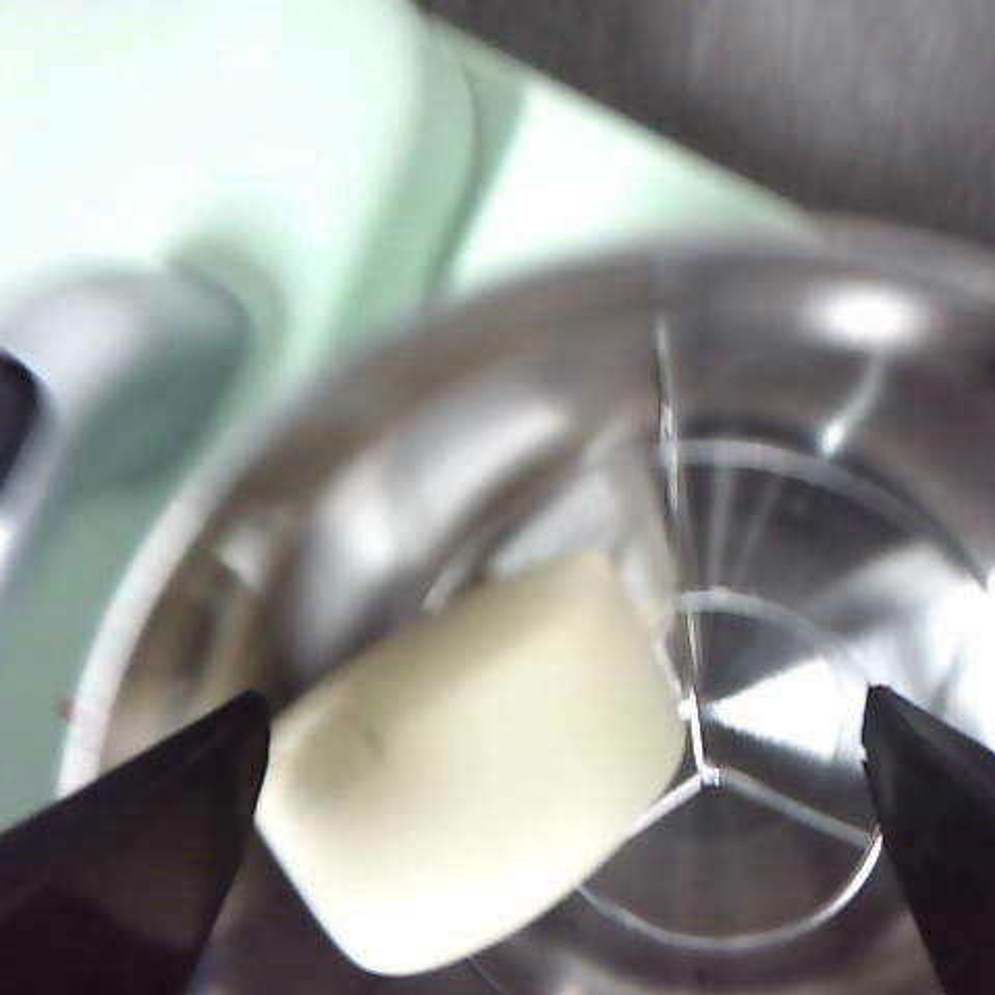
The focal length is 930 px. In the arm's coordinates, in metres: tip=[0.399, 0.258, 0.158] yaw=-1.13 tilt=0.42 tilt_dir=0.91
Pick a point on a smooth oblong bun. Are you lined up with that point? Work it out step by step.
Smooth oblong bun: pixel (474, 761)
Where the gripper would land: (572, 720)
Offset right in the picture ≈ -0.011 m
Offset up in the picture ≈ -0.004 m
Picture right, in the arm's axes = (cos(yaw), sin(yaw)) = (cos(-1.13), sin(-1.13)) = (0.427, -0.904)
Picture up, in the arm's axes = (-sin(yaw), cos(yaw)) = (0.904, 0.427)
Move = offset right × picture right + offset up × picture up = -0.011 × (0.427, -0.904) + (-0.004) × (0.904, 0.427) = (-0.008, 0.008) m
Goal = tip + move = (0.399, 0.258) + (-0.008, 0.008) = (0.391, 0.266) m
Length of the move = √((-0.008)² + 0.008²) = 0.011 m
Lined up (within 0.02 m)? 0.011 < 0.02, so yes
